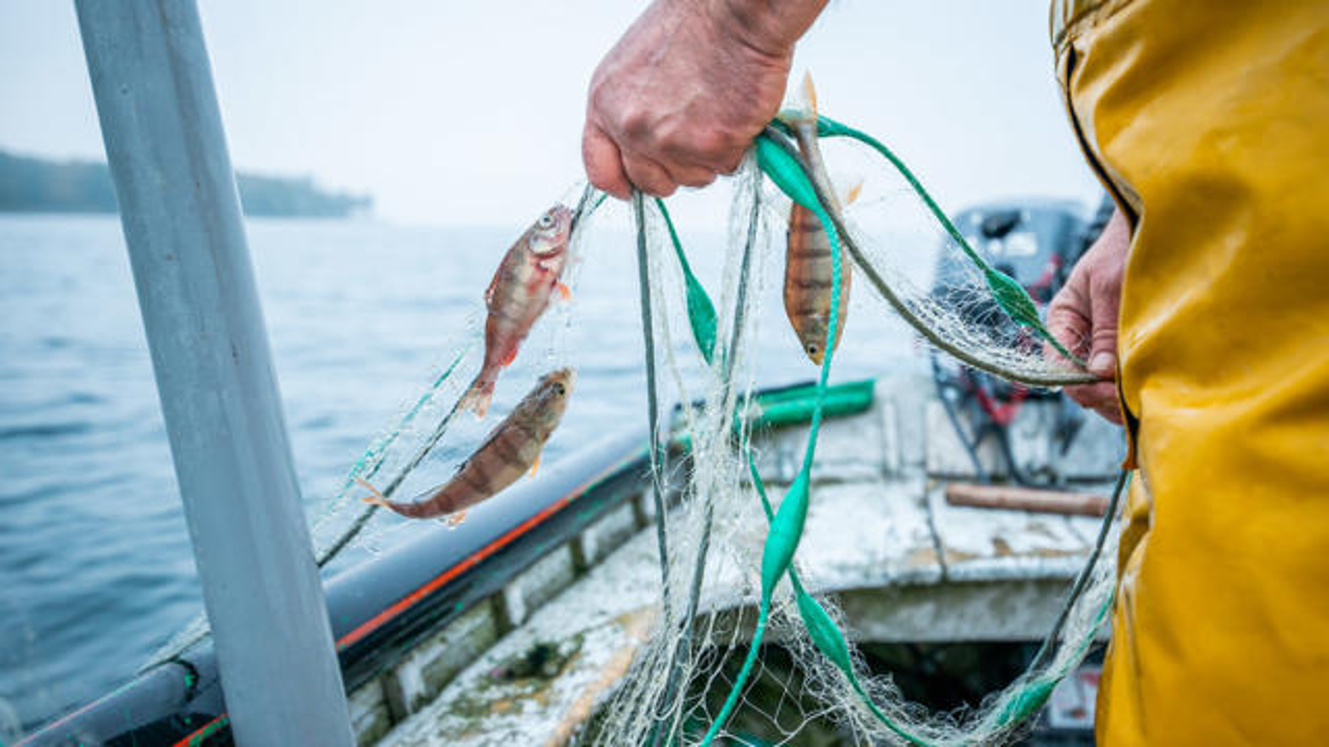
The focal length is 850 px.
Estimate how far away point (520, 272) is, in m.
0.42
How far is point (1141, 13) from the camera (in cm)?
32.6
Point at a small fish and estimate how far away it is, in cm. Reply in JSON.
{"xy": [812, 256], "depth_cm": 45.8}
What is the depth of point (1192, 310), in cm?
31.4
